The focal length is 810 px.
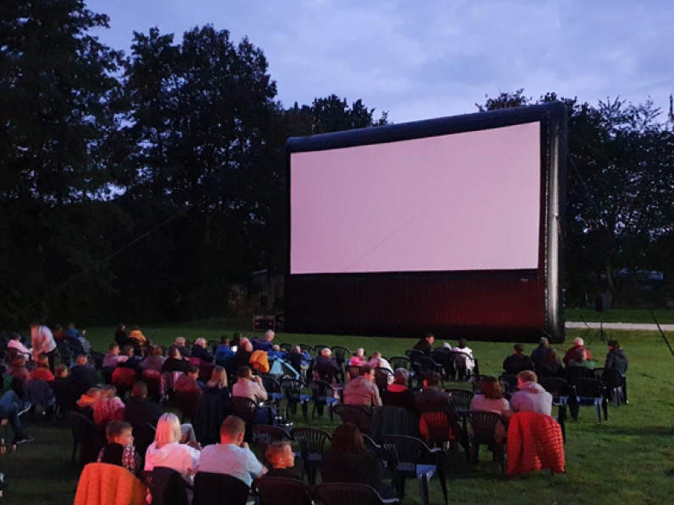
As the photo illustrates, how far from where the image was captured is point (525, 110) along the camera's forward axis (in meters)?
12.3

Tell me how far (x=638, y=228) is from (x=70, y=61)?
26630 mm

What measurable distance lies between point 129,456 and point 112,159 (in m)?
32.3

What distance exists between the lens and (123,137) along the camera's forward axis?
38.5m

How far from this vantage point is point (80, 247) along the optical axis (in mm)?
31841

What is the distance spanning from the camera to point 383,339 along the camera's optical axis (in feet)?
76.1

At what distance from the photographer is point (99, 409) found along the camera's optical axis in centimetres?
698

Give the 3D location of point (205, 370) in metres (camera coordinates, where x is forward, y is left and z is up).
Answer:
(10.82, 1.78, -1.59)

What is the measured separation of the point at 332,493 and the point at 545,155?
8634 millimetres

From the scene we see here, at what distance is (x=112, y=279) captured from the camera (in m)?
33.6

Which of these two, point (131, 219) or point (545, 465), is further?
point (131, 219)

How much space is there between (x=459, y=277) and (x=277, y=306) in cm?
2386

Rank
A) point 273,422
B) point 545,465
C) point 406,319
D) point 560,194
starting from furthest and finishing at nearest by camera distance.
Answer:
1. point 406,319
2. point 560,194
3. point 273,422
4. point 545,465

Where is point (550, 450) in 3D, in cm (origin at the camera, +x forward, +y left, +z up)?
(714, -188, -175)

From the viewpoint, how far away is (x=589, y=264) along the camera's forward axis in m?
38.8

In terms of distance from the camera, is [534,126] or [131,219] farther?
[131,219]

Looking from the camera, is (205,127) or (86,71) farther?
(205,127)

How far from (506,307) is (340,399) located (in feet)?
13.3

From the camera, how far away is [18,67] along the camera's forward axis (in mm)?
28160

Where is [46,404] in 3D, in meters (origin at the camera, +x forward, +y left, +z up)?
(10.00, 3.65, -1.91)

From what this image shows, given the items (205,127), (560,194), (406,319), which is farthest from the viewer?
(205,127)

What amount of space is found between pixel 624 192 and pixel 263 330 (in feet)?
79.2

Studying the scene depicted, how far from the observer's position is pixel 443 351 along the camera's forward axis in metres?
13.7
